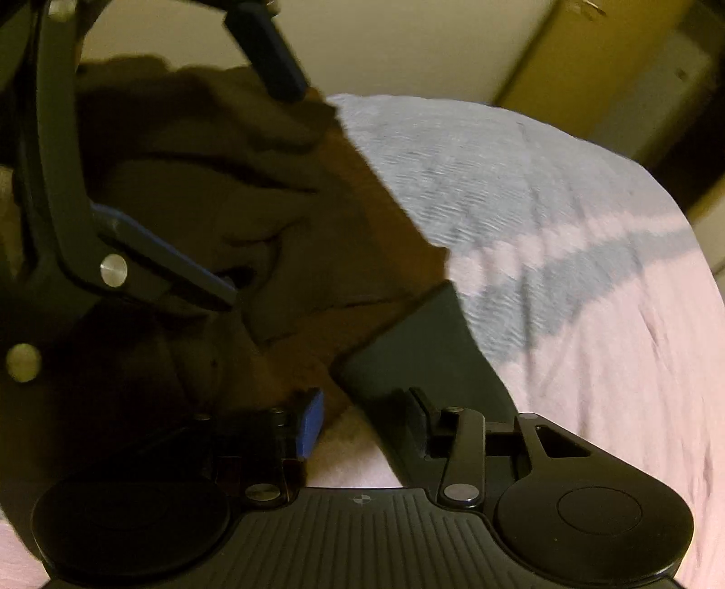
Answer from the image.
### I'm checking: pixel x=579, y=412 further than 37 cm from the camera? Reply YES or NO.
NO

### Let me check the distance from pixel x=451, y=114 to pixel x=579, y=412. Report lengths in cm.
approximately 32.2 cm

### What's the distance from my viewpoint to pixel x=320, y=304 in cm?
approximately 17.4 cm

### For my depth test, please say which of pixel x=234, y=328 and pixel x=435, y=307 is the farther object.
pixel x=435, y=307

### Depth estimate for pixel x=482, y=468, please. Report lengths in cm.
approximately 6.5 cm

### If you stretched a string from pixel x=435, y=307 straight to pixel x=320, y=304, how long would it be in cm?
approximately 6.1 cm

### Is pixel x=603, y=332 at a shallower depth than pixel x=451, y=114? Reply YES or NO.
YES

